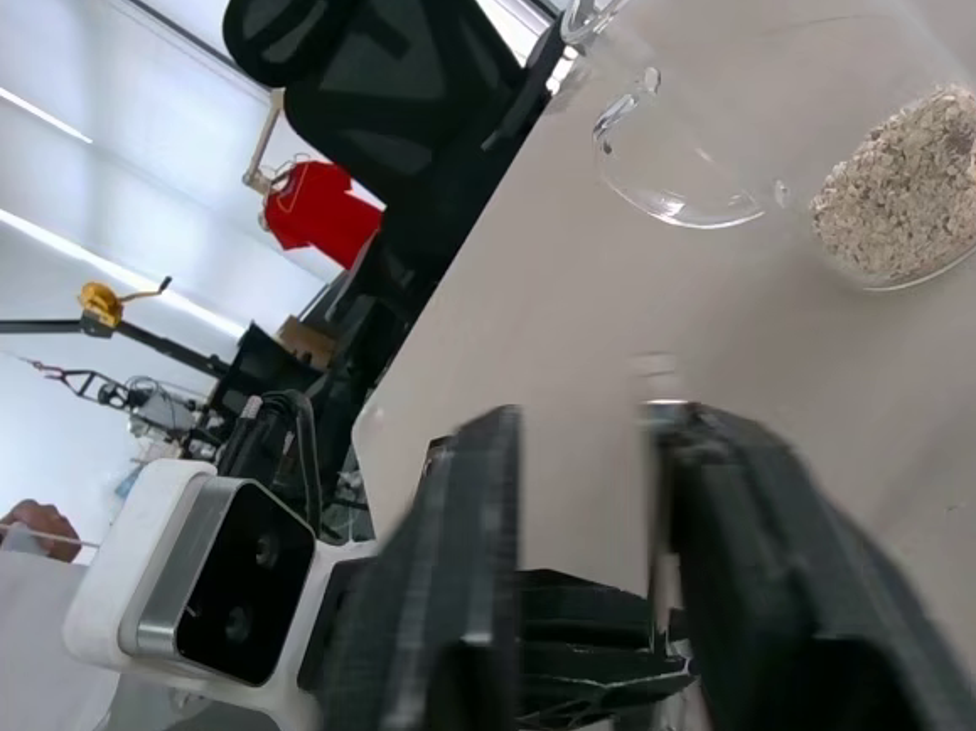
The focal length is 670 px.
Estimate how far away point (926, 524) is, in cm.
15.4
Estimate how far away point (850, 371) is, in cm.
19.4
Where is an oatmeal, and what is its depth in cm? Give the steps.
Position in the image: (919, 182)
Edge pixels: (865, 135), (969, 250)
Size in the image = √((969 − 865)² + (250 − 135)²) = 155 px
True size ≈ 4.5 cm
Distance from the camera = focal length × true size / size in the image = 670 × 4.5 / 155 = 19.5 cm
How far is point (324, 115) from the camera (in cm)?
109.4
